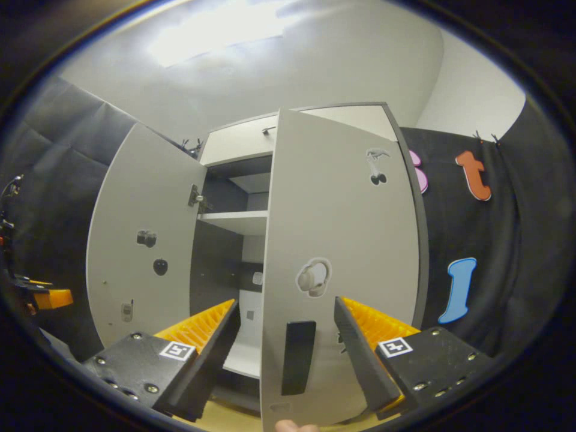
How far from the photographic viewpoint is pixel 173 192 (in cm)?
37.0

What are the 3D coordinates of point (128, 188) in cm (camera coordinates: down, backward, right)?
(-5.7, -25.5, -28.2)

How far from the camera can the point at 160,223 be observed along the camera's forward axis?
1.088ft

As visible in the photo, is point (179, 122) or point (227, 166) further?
point (179, 122)

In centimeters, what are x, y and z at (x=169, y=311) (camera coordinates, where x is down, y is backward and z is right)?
(23.5, -31.7, -25.9)

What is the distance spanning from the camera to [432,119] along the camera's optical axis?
128.5 cm

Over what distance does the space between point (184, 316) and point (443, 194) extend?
946mm

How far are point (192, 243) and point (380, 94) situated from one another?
6.832 feet

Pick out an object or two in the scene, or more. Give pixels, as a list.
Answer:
- dark upright handle (297,357)

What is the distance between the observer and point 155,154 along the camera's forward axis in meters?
0.311

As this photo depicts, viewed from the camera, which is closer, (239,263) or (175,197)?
(175,197)

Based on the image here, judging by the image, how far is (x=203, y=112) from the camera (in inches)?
68.35

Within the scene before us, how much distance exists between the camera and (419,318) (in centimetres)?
22.1

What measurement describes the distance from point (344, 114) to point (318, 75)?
4.841 feet

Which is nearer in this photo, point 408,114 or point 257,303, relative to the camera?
point 257,303

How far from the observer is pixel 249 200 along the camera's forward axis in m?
0.742

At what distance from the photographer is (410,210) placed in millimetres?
286

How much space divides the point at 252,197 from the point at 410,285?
2.079 ft
